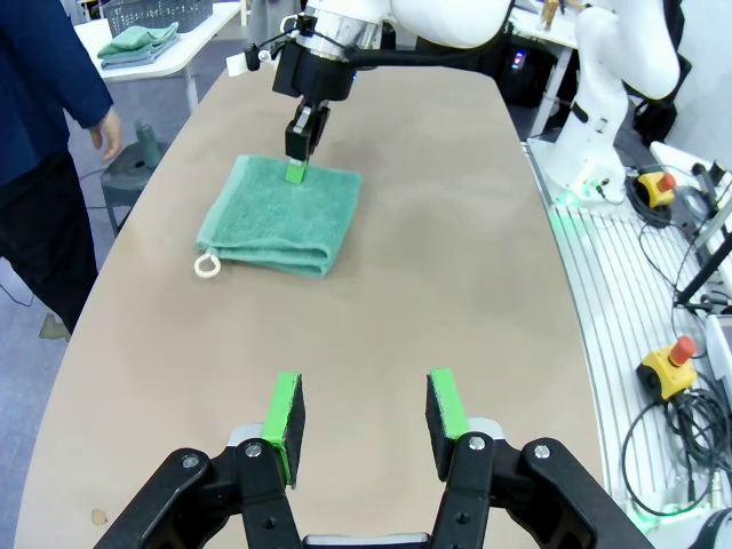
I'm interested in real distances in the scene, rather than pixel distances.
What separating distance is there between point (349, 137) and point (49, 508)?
654 millimetres

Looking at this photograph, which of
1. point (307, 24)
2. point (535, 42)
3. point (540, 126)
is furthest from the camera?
point (540, 126)

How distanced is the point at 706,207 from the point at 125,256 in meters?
1.253

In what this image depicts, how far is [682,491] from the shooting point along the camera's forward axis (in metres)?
0.441

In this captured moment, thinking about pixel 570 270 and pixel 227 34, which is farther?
pixel 227 34

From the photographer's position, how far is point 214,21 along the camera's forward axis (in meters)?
1.027

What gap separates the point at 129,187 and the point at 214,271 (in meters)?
1.014

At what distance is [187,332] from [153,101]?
2.571m

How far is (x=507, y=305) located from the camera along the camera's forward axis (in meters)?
0.472

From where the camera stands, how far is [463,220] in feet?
1.812

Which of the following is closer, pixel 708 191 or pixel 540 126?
pixel 708 191

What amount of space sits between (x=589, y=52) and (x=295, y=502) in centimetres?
86.8

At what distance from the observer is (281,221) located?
499mm

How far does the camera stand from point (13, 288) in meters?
1.408

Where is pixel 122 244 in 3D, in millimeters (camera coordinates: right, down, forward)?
(-317, -50, 482)

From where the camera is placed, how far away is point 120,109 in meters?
2.259

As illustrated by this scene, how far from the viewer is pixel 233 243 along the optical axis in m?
0.476

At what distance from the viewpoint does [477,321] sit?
45.6 centimetres

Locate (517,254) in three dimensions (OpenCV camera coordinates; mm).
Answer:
(203, -37, 523)

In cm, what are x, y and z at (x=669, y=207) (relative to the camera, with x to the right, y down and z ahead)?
(76.9, -18.9, 83.4)

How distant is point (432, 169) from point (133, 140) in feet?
7.043

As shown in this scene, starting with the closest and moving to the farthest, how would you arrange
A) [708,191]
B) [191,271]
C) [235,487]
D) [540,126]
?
[235,487] → [191,271] → [708,191] → [540,126]

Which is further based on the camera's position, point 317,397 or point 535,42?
point 535,42
